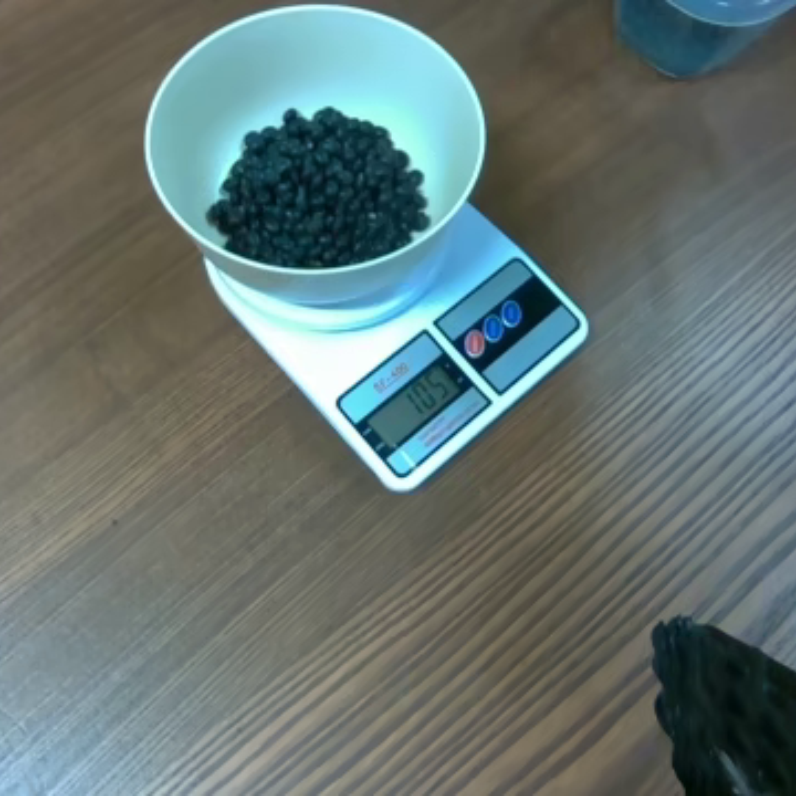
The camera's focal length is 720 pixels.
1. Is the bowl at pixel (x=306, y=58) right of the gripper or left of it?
Left.
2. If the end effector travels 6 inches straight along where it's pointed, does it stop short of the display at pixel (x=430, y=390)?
Yep.
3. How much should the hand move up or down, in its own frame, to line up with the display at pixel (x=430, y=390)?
Down by 3.7 inches.
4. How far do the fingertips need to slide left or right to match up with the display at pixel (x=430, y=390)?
Right by 1.9 inches.
